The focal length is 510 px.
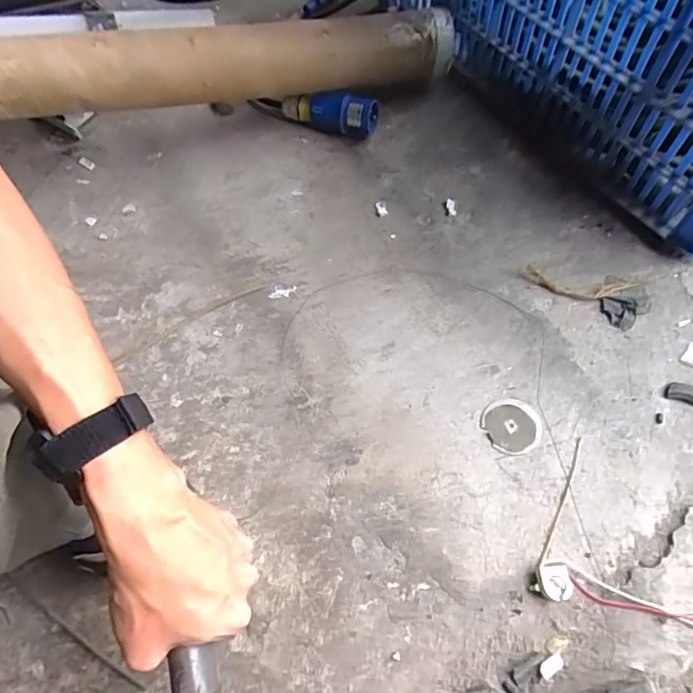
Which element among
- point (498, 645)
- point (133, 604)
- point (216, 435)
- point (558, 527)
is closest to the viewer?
point (133, 604)

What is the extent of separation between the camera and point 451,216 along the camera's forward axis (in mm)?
630

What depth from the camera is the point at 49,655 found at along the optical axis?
1.386ft

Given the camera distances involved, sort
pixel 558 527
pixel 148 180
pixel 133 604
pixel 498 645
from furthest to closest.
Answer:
1. pixel 148 180
2. pixel 558 527
3. pixel 498 645
4. pixel 133 604

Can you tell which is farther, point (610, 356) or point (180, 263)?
point (180, 263)

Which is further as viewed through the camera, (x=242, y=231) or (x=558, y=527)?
(x=242, y=231)

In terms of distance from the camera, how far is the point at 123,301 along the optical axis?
1.930 feet

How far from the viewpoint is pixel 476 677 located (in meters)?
0.41

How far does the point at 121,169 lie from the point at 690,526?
0.77 m

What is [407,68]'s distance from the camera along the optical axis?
68.2 centimetres

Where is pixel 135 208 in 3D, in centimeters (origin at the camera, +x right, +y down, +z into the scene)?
(-27.3, -17.8, 65.7)

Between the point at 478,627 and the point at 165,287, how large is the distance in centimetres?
47.7

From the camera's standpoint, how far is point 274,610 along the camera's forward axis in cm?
43.2

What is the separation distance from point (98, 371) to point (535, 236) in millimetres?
511

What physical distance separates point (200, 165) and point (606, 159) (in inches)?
20.36

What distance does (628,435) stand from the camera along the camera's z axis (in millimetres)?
494

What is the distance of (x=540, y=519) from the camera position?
0.46m

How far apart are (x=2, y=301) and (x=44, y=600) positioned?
316 mm

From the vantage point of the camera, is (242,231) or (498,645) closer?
(498,645)

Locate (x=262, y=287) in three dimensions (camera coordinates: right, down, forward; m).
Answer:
(-0.098, -0.069, 0.593)

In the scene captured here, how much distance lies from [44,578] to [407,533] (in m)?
0.32

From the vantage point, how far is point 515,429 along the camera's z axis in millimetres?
501

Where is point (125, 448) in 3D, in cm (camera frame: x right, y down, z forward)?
(-12.3, 5.7, 28.4)
